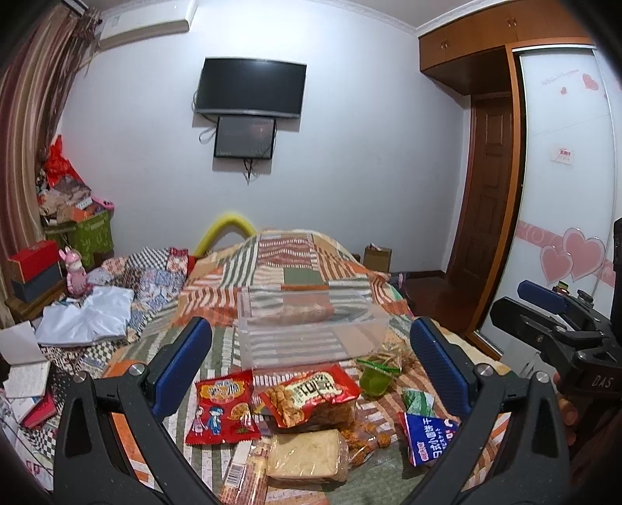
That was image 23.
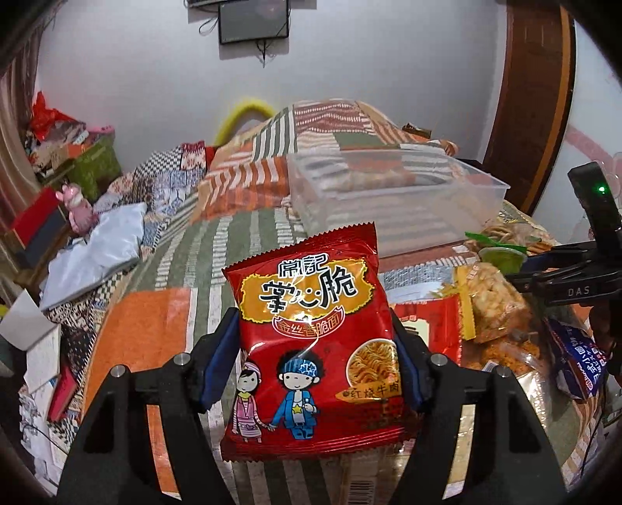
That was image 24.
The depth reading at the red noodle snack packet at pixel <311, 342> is 9 centimeters.
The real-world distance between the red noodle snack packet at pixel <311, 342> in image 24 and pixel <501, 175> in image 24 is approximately 242 centimeters.
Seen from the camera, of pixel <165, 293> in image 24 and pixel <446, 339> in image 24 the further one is pixel <165, 293> in image 24.
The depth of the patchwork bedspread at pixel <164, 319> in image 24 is 18 centimeters.
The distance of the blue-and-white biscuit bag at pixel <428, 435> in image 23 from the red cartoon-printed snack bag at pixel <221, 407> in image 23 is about 25 centimeters.
